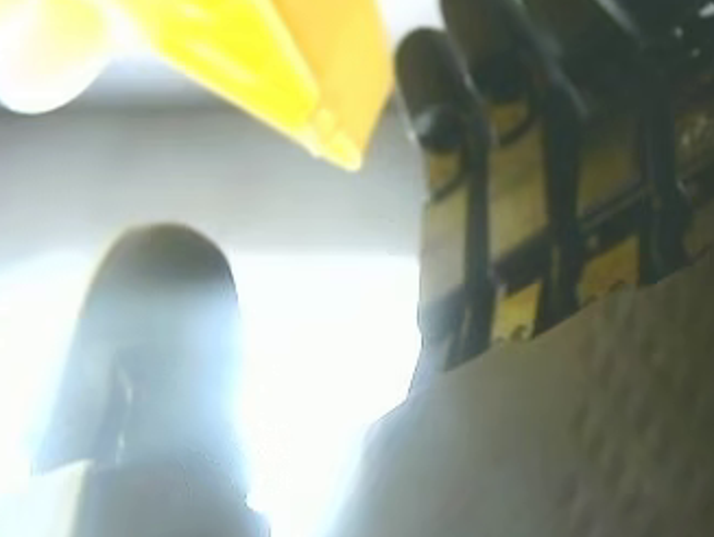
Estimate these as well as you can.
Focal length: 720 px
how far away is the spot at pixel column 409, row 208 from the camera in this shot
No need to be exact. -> Approximately 45 cm.
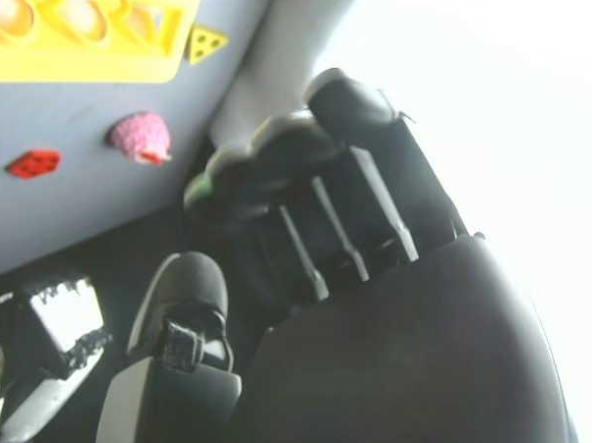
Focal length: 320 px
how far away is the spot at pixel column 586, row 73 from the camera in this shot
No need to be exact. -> Approximately 25 cm.
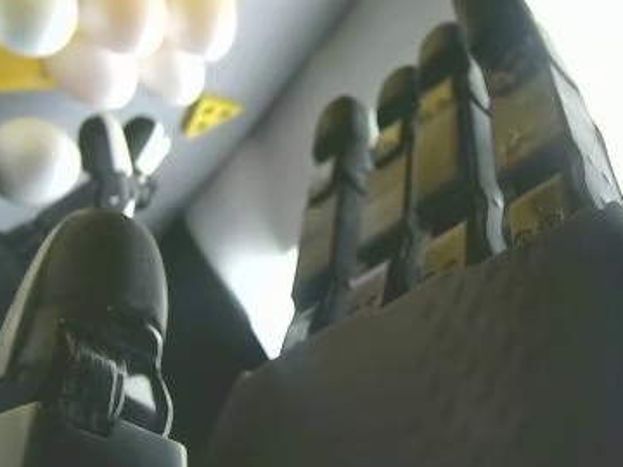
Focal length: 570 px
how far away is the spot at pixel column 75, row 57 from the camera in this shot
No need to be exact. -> Approximately 29 cm.
